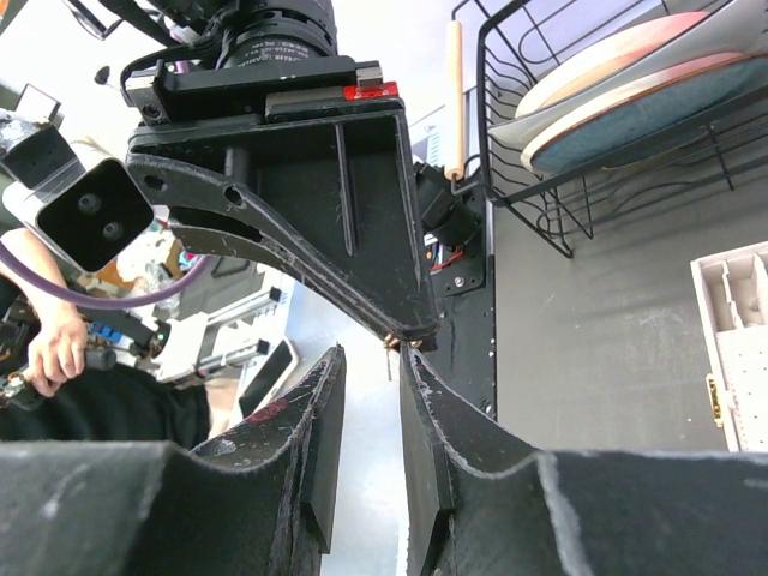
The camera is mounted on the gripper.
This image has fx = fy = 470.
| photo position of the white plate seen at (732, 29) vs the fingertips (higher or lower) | Higher |
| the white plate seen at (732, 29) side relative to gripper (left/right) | Right |
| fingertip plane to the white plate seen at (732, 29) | 27.2 centimetres |
